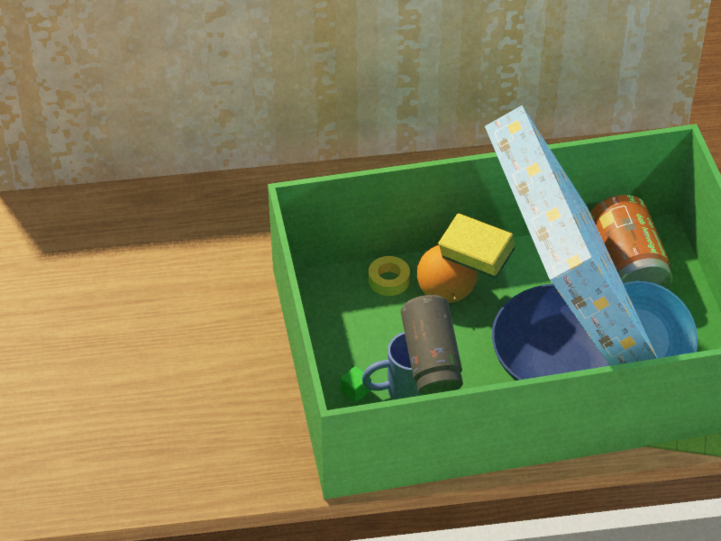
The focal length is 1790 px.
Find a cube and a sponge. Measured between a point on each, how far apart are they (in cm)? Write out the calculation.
Cube: pixel (353, 384), depth: about 234.0 cm
Sponge: pixel (477, 245), depth: about 237.9 cm
Offset in the image plane: about 24.5 cm
Depth offset = 237.9 - 234.0 = 3.9 cm
Straight-line distance = sqrt(offset in the image plane^2 + depth offset^2) = sqrt(24.5^2 + 3.9^2) = 24.8 cm
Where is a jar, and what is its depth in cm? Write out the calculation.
Position in the image: (432, 344)
Edges: (422, 295), (441, 391)
Span in the image = sqrt((441 - 422)^2 + (391 - 295)^2) = 98 px
Actual span: about 12.3 cm
Distance from the camera = focal length * actual span / span in the image = 1790 * 12.3 / 98 = 224.7 cm
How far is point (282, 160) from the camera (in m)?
2.748
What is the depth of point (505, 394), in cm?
216.9
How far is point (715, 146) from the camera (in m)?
3.915
